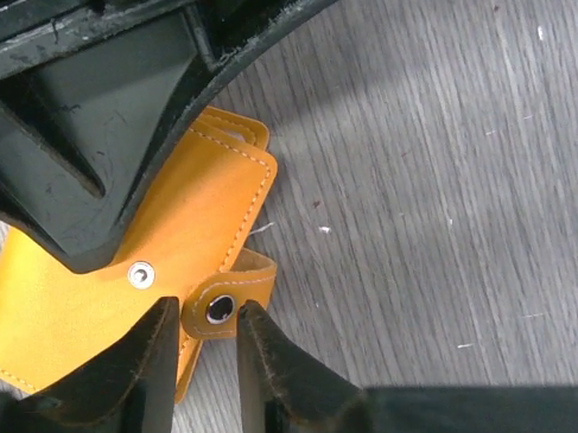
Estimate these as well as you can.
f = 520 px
1. Compared with the spot at pixel (249,242), is the spot at pixel (120,369) farther from the camera?
Options: Yes | No
No
2. Give me the depth of the spot at pixel (564,104).
Options: 11.4 cm | 7.2 cm | 28.4 cm | 17.9 cm
17.9 cm
3. what is distance of the spot at pixel (125,88) to the camera
Options: 6.3 cm | 2.3 cm | 3.8 cm | 10.6 cm
10.6 cm
4. What's the camera's distance to the spot at pixel (344,127)?
Options: 17.7 cm | 29.7 cm | 49.9 cm
17.7 cm
